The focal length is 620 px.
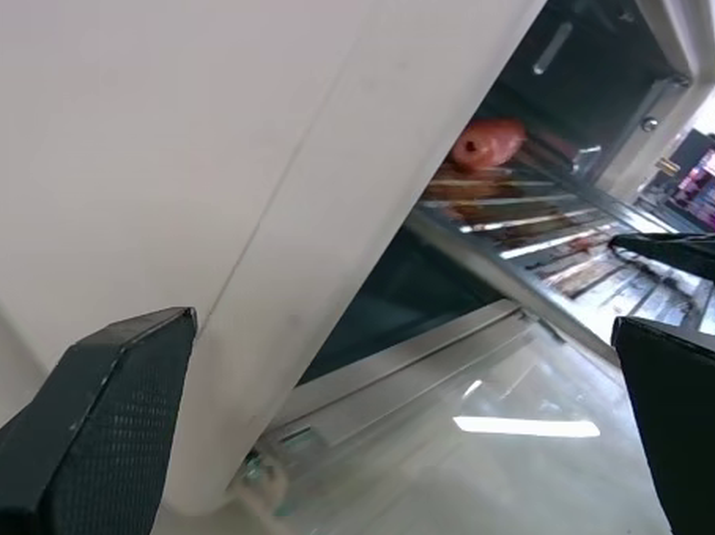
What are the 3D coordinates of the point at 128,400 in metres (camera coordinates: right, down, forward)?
(-0.028, 0.016, 0.074)

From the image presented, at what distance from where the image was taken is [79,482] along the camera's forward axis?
2.44 inches

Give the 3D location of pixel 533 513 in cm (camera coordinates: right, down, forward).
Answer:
(8.5, 12.0, 29.7)

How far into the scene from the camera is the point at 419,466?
28.3 centimetres

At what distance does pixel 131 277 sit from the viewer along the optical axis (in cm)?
12.6

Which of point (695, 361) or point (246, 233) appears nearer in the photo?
point (695, 361)

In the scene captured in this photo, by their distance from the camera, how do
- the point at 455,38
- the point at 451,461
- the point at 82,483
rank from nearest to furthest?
the point at 82,483 < the point at 455,38 < the point at 451,461

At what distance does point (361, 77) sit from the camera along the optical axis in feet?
0.335

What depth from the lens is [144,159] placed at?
0.121m

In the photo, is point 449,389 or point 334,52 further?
point 449,389

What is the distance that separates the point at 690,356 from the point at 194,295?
0.084 metres

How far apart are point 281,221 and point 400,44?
1.38 inches

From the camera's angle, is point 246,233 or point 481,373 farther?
point 481,373

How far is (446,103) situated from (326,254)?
3.1 centimetres

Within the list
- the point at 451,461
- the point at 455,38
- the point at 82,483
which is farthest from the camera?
the point at 451,461

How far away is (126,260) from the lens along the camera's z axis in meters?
0.126

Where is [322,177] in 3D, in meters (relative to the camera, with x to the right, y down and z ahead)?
(-0.006, -0.015, 0.106)

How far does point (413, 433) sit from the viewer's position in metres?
0.298

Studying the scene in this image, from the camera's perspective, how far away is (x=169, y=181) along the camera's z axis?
11.9cm

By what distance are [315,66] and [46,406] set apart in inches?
2.67

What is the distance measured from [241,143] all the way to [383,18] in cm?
3.3

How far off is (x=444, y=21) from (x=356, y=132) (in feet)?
0.071

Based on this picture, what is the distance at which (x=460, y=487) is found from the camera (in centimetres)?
28.7
